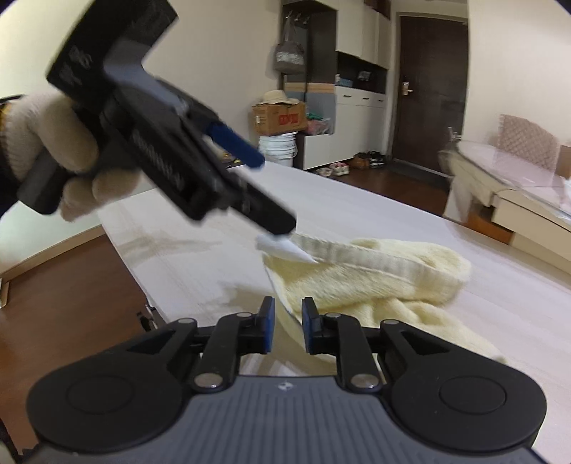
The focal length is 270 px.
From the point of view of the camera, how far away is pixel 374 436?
1.54 inches

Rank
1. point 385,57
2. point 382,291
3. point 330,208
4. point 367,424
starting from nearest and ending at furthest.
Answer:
1. point 367,424
2. point 382,291
3. point 330,208
4. point 385,57

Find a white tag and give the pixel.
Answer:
(282, 248)

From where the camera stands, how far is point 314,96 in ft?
7.580

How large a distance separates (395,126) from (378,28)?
1.340 meters

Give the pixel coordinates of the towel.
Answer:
[374, 278]

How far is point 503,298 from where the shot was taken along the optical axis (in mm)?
218

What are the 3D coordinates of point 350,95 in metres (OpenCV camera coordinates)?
(0.649, -1.501, 2.367)

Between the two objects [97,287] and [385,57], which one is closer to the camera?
[97,287]

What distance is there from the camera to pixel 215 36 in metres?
1.505

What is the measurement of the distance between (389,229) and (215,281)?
23.6 cm

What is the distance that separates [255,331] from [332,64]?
2653mm

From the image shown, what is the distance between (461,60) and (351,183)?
216.9 centimetres

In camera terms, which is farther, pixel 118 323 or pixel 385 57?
pixel 385 57

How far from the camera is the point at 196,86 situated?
5.328 feet

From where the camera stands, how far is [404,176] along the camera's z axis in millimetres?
2754

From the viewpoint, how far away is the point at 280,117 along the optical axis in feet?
6.414

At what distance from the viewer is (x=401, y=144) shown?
3.122 m

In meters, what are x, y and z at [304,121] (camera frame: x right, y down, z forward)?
(0.151, -1.040, 2.129)
